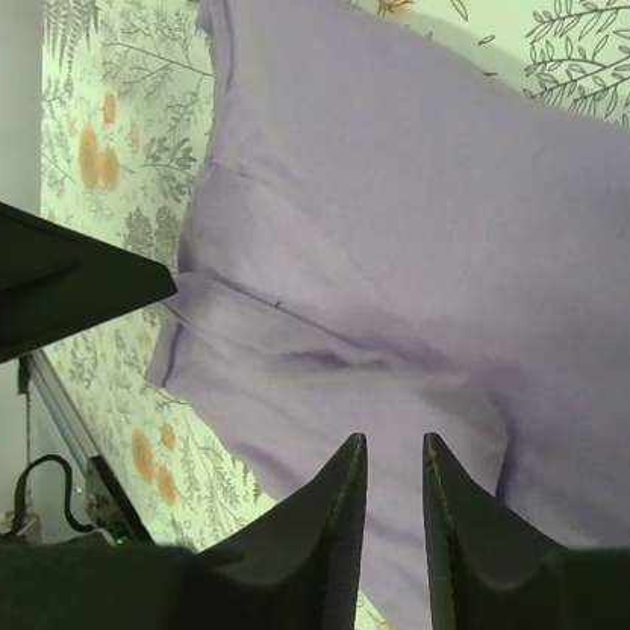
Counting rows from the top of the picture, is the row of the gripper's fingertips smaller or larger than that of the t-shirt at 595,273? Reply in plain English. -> The row number is larger for the gripper's fingertips.
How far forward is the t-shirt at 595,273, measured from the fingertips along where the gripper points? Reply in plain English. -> Counting only the direction the gripper points, the t-shirt at 595,273 is ahead of the jaw tips by 0.036 metres.
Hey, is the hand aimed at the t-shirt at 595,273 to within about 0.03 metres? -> No.
